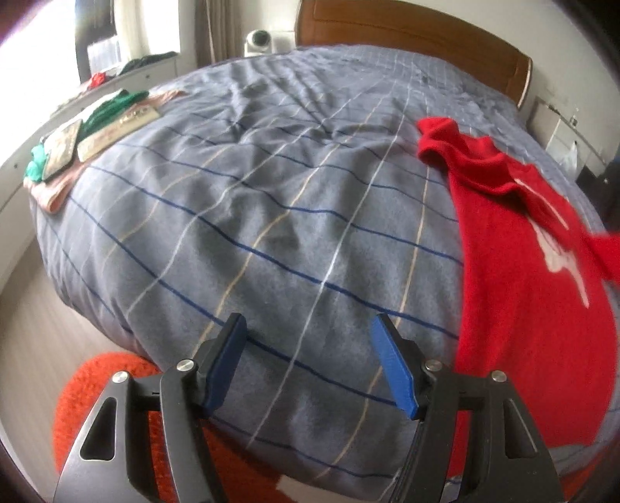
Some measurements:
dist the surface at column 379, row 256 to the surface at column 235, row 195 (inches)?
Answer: 4.2
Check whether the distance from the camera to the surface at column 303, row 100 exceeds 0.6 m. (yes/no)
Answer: no
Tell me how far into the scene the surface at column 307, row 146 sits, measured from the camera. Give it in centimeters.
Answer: 21.6
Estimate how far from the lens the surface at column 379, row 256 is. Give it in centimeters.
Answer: 14.1
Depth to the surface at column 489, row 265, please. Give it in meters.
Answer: 0.136
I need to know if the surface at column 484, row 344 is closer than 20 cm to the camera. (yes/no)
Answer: yes
